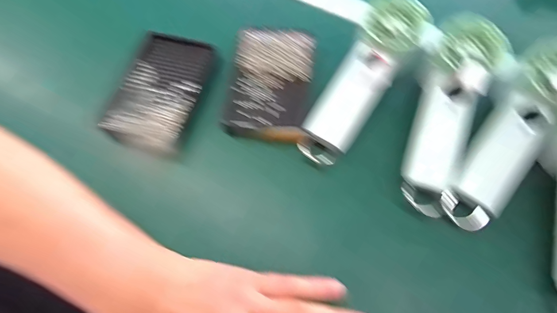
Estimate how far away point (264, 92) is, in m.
0.327
